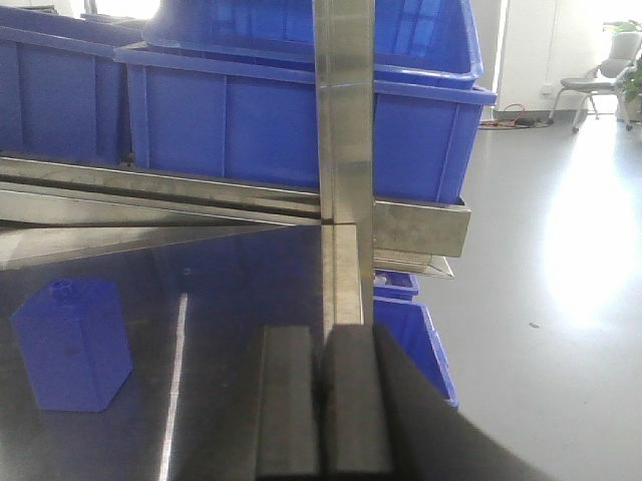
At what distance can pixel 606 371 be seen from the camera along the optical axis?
154.3cm

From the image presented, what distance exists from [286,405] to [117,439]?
0.255m

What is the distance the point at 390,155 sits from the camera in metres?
0.644

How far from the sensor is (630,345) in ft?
5.483

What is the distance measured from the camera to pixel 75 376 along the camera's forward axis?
305mm

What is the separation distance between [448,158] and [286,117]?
0.706 feet

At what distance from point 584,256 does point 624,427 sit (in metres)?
1.155

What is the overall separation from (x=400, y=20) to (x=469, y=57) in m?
0.286

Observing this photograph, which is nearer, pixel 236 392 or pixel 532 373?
pixel 236 392

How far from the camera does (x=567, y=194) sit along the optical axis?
10.318 ft

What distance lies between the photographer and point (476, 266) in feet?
7.343

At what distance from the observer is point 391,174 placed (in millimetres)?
654

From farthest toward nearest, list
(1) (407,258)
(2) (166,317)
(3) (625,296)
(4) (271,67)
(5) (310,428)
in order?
(3) (625,296) > (1) (407,258) > (4) (271,67) > (2) (166,317) > (5) (310,428)

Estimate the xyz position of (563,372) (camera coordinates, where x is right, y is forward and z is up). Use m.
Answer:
(0.747, 1.539, -0.463)

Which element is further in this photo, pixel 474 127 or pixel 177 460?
pixel 474 127

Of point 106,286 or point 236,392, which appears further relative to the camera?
point 106,286

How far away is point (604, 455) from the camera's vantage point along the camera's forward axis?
1230 mm

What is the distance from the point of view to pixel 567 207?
9.629ft

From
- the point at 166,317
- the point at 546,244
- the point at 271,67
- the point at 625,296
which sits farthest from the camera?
the point at 546,244

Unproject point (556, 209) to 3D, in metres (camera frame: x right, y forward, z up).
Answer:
(1.371, 2.906, 0.076)

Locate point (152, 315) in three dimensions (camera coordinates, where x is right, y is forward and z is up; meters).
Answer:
(-0.142, 0.419, -0.078)

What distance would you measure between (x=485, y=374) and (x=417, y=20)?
1.106 m

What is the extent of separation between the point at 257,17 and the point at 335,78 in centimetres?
38.9
